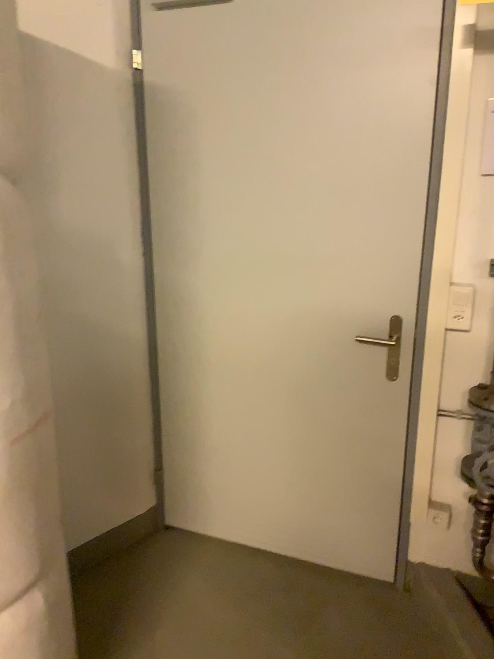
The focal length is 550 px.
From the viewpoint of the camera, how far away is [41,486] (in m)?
1.26

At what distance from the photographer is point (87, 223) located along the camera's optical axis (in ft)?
6.29

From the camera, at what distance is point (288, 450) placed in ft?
6.91

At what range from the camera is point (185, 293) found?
2098 mm

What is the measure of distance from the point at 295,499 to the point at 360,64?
5.11ft

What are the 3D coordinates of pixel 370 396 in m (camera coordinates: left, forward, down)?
(-0.44, 1.93, 0.26)

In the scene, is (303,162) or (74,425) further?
(74,425)

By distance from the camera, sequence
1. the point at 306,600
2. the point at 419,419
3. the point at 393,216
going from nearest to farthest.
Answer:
the point at 393,216
the point at 419,419
the point at 306,600

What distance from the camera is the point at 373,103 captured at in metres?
1.68

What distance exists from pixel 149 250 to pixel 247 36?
2.68 feet

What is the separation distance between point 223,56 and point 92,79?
1.46 feet

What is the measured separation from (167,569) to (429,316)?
1415 millimetres

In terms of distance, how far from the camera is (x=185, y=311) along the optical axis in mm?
2119

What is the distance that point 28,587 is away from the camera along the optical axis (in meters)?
1.26

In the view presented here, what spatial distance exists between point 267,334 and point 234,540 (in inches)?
36.7

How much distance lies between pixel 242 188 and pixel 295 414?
85cm

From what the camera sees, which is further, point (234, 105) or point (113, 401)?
point (113, 401)

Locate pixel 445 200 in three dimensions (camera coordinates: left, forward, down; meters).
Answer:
(-0.60, 1.65, -0.37)

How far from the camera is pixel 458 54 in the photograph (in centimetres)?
155

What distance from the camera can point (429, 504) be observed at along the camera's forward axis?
1.96 meters

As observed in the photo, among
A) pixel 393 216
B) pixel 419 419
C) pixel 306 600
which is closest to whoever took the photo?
pixel 393 216

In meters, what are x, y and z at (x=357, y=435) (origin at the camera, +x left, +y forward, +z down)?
(-0.40, 1.98, 0.41)

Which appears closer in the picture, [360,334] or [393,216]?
[393,216]
